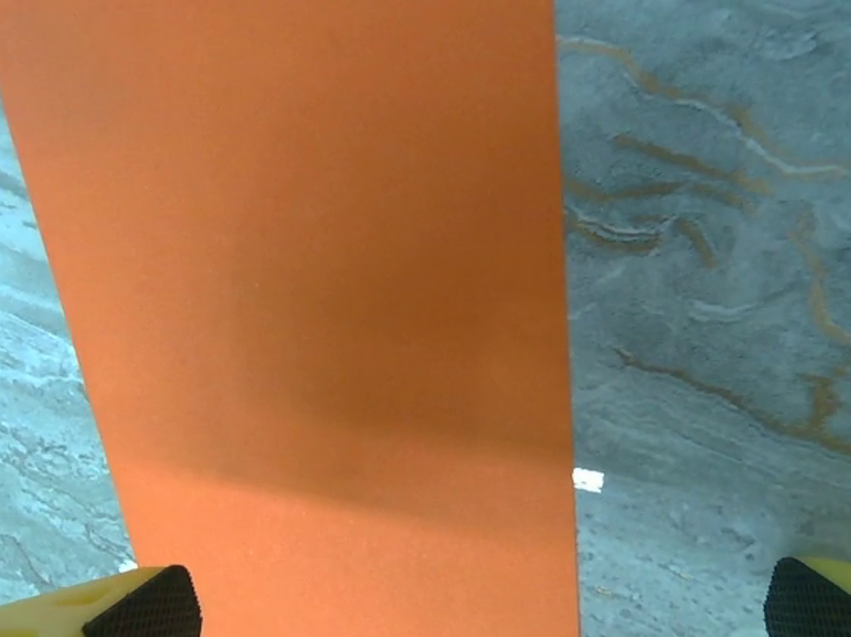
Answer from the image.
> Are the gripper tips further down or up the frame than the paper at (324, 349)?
Down.
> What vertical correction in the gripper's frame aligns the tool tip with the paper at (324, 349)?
Up 0.029 m.
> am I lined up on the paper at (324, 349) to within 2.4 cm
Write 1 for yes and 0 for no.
0
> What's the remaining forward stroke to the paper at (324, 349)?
0.028 m.
